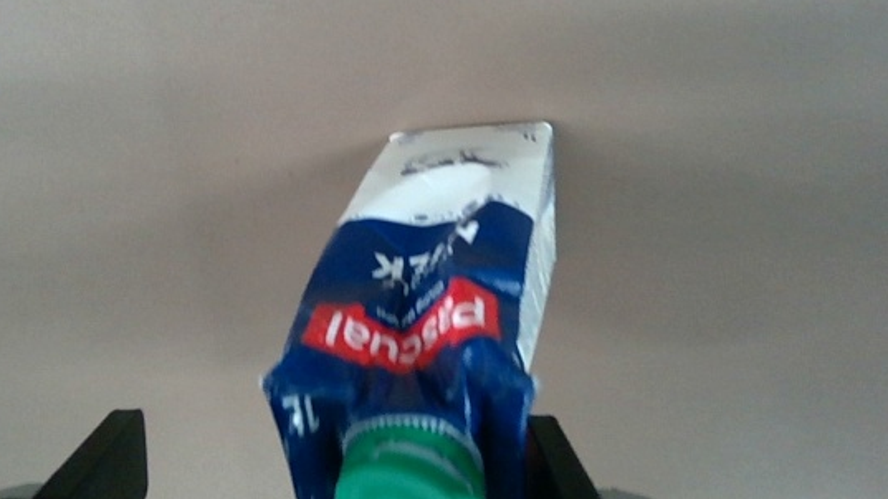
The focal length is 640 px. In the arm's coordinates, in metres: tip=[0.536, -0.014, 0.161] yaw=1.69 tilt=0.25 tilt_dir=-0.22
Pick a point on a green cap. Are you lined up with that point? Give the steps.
Green cap: pixel (409, 493)
Spot straight below the gripper: (340, 430)
Offset right in the picture ≈ 0.019 m
Offset up in the picture ≈ 0.015 m (as if seen from straight overhead; perspective puts the point's pixel below the landing spot)
Picture right, in the arm's axes = (cos(yaw), sin(yaw)) = (cos(1.69), sin(1.69)) = (-0.119, 0.993)
Picture up, in the arm's axes = (-sin(yaw), cos(yaw)) = (-0.993, -0.119)
Move = offset right × picture right + offset up × picture up = 0.019 × (-0.119, 0.993) + 0.015 × (-0.993, -0.119) = (-0.017, 0.017) m
New position = tip + move = (0.536, -0.014) + (-0.017, 0.017) = (0.519, 0.003) m
Distance to move = √((-0.017)² + 0.017²) = 0.024 m
Lined up (within 0.02 m)? 0.024 ≥ 0.02, so no
